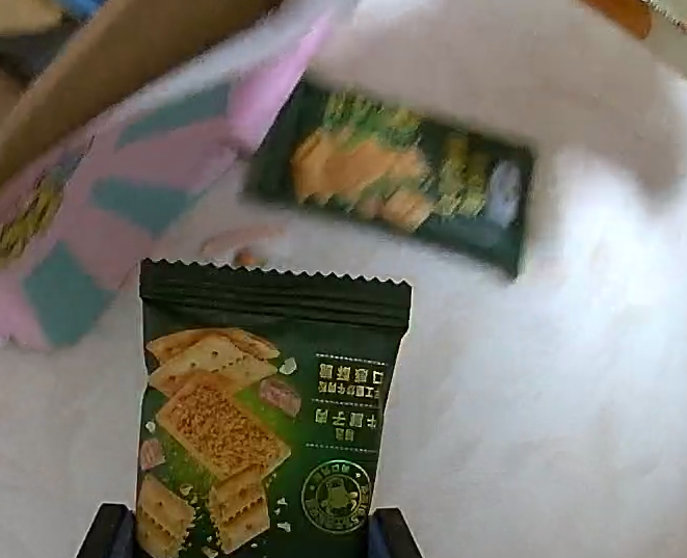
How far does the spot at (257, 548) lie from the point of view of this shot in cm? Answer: 11.1
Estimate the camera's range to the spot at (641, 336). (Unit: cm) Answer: 23.9
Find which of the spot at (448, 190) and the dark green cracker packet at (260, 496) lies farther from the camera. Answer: spot at (448, 190)
